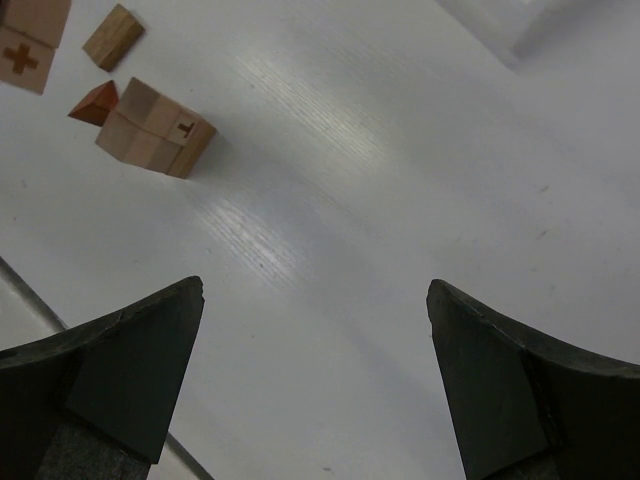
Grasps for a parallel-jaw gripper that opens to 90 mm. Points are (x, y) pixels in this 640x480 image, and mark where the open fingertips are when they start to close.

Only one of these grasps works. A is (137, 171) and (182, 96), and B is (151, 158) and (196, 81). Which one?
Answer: A

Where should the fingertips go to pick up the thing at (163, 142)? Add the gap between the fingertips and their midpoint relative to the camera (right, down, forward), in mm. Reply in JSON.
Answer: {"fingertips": [[140, 174], [161, 81]], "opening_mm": 79, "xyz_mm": [-146, -90, 322]}

